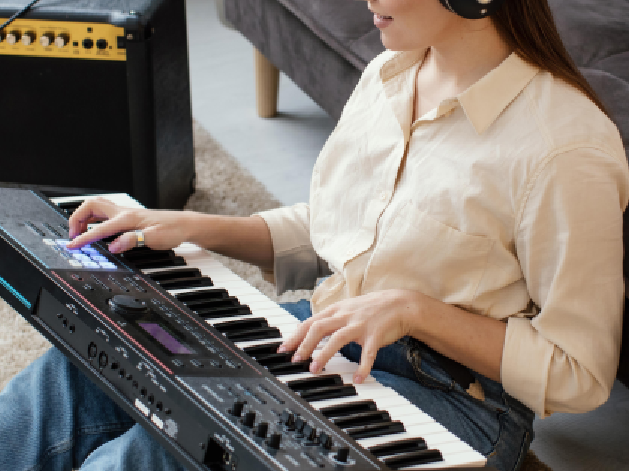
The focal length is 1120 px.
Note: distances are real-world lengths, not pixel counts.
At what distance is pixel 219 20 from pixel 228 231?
2.01 m

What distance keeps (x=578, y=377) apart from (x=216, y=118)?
168 cm

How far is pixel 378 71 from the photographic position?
1462 millimetres

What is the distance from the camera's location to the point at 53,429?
1328 millimetres

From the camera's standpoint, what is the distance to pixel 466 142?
128 centimetres

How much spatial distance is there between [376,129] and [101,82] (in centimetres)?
86

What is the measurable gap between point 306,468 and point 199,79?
6.98 ft

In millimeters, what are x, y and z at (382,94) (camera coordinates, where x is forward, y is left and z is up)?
(1425, -87, 180)

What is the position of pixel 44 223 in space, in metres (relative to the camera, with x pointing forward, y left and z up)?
(1.40, 0.33, 0.02)

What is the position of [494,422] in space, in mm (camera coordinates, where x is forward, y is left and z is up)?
(1299, -208, -216)

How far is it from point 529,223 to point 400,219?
0.18 meters

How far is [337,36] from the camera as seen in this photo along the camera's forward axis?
216cm

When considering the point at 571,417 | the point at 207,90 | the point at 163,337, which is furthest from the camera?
the point at 207,90

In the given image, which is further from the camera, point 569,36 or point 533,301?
point 569,36

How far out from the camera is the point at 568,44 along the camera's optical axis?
2053 mm

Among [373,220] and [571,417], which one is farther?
[571,417]

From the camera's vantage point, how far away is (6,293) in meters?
1.34

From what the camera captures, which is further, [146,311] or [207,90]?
[207,90]

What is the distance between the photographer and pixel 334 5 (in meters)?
2.23

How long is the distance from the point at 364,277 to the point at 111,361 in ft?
1.12

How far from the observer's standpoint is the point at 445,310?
126 centimetres

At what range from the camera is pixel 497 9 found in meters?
1.21

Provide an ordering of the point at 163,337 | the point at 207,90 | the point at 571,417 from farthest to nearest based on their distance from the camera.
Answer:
the point at 207,90
the point at 571,417
the point at 163,337
